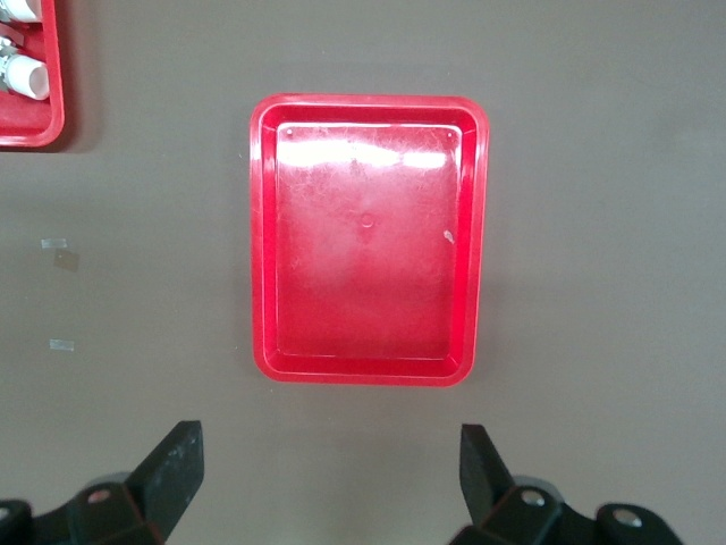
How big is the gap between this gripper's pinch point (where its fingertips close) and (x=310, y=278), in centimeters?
38.3

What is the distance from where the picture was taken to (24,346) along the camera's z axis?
1.851 ft

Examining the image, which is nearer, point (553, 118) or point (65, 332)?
point (553, 118)

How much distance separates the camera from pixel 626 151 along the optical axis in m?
0.506

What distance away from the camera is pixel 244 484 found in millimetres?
586

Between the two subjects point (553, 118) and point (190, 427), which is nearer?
point (190, 427)

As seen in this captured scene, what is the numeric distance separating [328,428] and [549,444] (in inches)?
11.32

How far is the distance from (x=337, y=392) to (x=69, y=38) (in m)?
0.526

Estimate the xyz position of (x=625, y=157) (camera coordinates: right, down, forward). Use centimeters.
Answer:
(30.3, -13.6, 50.7)

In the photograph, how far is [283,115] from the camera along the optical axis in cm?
49.4

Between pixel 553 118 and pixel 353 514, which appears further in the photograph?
pixel 353 514

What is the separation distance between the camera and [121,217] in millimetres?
535

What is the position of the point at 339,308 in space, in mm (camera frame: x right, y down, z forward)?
(-32, 42, 543)

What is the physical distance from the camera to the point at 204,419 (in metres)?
0.573

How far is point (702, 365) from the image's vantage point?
1.782 ft

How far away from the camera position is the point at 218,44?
50.1 centimetres

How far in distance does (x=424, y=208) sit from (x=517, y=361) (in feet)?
0.737

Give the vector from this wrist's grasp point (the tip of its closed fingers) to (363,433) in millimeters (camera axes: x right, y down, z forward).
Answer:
(8, 147, 406)

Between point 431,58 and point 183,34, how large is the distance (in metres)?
0.286

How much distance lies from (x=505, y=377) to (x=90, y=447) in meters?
0.557

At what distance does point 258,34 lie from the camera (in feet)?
1.633

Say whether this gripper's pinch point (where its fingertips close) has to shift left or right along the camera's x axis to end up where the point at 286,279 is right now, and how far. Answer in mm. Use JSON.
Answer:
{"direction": "left", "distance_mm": 87}

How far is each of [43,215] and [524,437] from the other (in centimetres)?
66.7

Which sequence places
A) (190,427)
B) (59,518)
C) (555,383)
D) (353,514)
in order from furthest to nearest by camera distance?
(353,514)
(555,383)
(190,427)
(59,518)

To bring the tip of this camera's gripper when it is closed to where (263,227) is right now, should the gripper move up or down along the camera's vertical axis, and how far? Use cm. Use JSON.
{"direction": "up", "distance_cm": 11.3}

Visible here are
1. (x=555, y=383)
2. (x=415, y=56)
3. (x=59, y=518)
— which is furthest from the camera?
(x=555, y=383)

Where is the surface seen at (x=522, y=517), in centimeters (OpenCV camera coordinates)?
(3.5, 5.5, 9.9)
